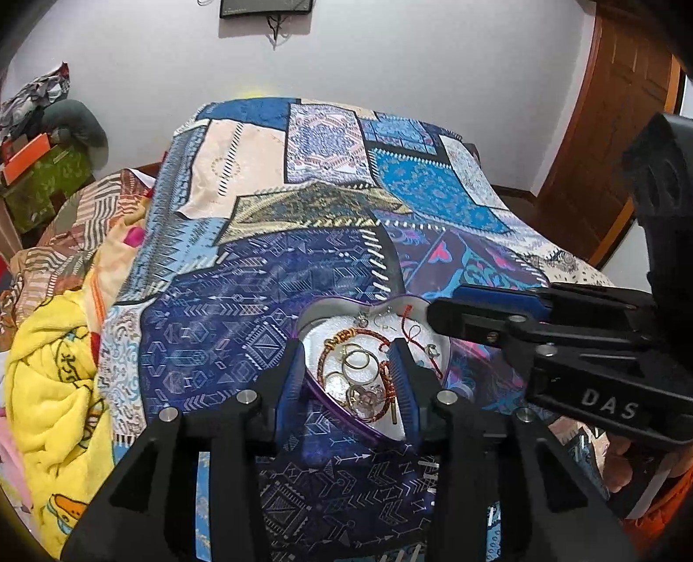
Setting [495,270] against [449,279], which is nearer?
[449,279]

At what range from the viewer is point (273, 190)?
0.395m

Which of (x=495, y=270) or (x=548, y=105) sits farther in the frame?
(x=548, y=105)

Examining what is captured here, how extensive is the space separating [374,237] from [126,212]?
74.4cm

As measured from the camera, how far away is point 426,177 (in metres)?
0.536

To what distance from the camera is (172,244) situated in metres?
0.246

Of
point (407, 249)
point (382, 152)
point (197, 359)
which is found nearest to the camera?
point (197, 359)

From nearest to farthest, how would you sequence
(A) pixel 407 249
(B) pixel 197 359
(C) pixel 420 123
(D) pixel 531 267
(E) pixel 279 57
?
(B) pixel 197 359 → (A) pixel 407 249 → (D) pixel 531 267 → (C) pixel 420 123 → (E) pixel 279 57

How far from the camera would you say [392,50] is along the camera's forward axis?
36.81 inches

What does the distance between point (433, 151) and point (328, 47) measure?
0.861m

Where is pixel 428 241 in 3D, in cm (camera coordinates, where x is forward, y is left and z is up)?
(25.1, -7.9, 3.8)

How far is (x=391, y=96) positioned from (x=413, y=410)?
147.5 cm

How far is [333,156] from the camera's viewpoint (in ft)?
1.635

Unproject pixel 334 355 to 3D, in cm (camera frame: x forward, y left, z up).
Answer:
(15.5, 0.7, -4.4)

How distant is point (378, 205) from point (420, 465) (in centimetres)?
28.3

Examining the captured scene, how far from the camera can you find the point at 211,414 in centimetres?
6.9

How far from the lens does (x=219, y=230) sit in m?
0.272

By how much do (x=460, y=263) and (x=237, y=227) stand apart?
245mm

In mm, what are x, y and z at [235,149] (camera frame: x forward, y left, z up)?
(429, 208, 245)

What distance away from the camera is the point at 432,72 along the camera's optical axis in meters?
1.044

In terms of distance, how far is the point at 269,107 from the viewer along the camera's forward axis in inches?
20.48

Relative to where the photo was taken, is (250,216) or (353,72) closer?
(250,216)

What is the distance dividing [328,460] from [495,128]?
6.255ft
